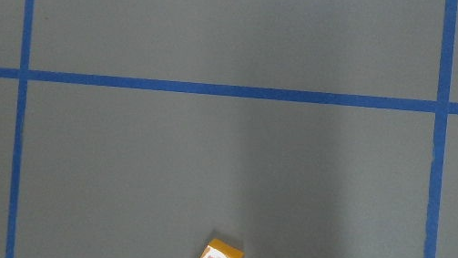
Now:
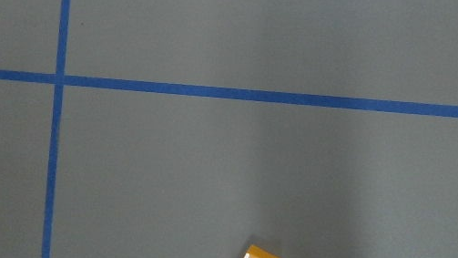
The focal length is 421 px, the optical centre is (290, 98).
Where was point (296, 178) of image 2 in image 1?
[258, 171]
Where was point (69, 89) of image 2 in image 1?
[34, 84]
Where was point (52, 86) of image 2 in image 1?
[16, 80]
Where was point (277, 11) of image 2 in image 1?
[239, 5]
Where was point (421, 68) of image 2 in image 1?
[380, 62]
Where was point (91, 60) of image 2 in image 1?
[55, 55]
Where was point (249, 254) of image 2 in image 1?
[210, 248]
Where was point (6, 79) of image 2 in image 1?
out of view
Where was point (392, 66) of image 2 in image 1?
[352, 60]
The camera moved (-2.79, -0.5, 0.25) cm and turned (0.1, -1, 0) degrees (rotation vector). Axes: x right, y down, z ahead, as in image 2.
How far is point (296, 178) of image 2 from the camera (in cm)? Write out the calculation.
Same point in image 1: (258, 171)
Lens distortion: small
Without the rotation = (258, 171) rotated by (-0.1, 1, 0) degrees = (265, 172)
Disparity in x = 265 - 296 = -31 px
Pixels from centre = 265 - 290 = -25 px
Depth = (focal length × move right - pixels from centre × move ahead) / disparity = (421 × (-2.79) - (-25) × 0.25) / (-31) = (-1174.59 - (-6.25)) / (-31) = -1168.34 / (-31) = 37.7 cm
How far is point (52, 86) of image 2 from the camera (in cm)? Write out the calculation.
Same point in image 1: (16, 80)
Lens distortion: small
Without the rotation = (16, 80) rotated by (-0.1, 1, 0) degrees = (26, 81)
Disparity in x = 26 - 52 = -26 px
Pixels from centre = 26 - 290 = -264 px
Depth = (focal length × move right - pixels from centre × move ahead) / disparity = (421 × (-2.79) - (-264) × 0.25) / (-26) = (-1174.59 - (-66)) / (-26) = -1108.59 / (-26) = 42.6 cm
